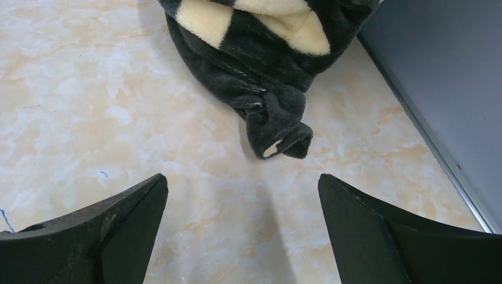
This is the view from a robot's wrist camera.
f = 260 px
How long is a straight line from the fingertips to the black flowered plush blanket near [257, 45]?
That's about 106 mm.
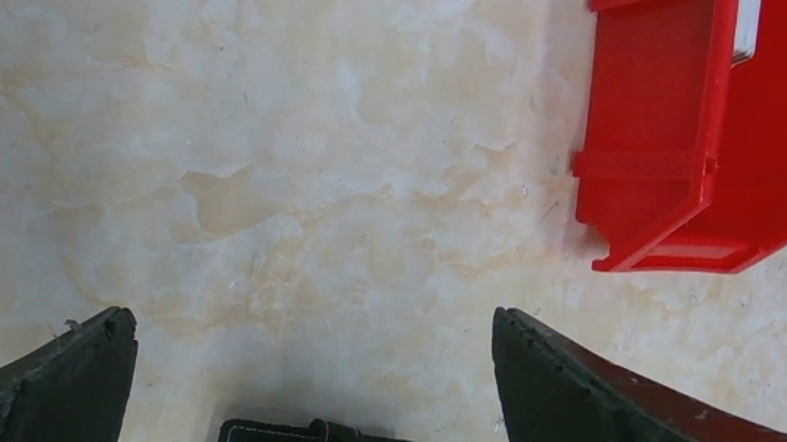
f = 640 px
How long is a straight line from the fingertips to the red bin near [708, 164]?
That's about 231 mm.
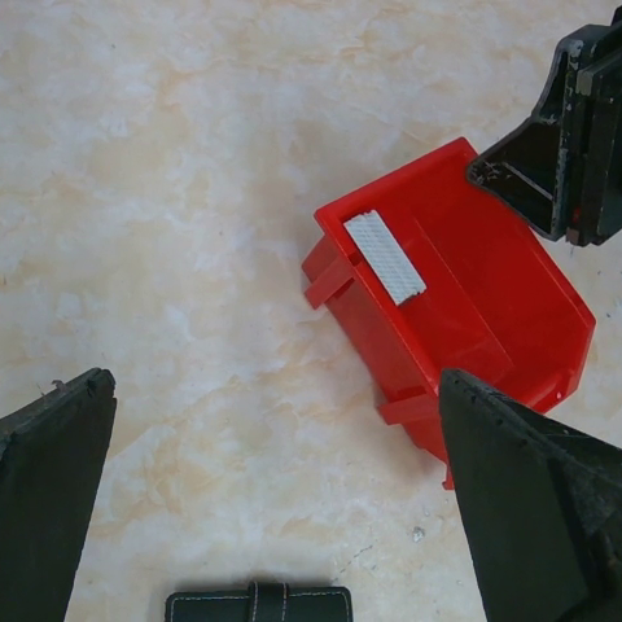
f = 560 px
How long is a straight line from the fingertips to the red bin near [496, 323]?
That's about 263 mm.
